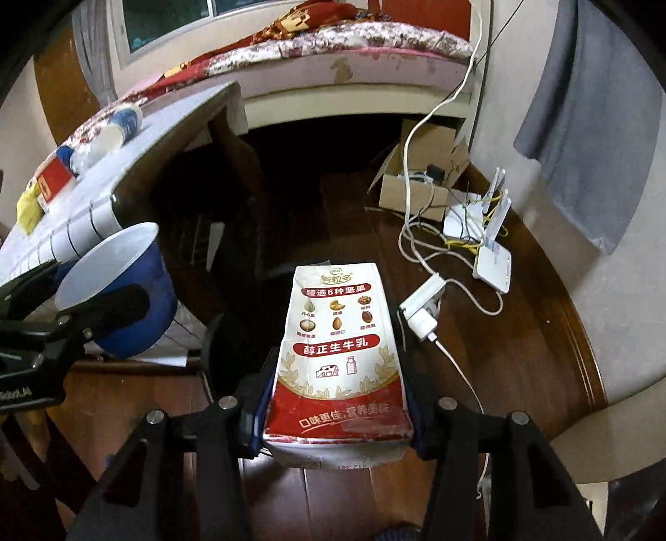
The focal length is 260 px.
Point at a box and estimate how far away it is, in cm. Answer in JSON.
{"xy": [421, 187], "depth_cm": 64.1}
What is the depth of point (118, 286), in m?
0.087
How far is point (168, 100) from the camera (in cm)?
45.4
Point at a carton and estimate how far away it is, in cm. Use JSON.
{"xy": [339, 354], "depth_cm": 10.3}
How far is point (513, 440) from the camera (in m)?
0.052
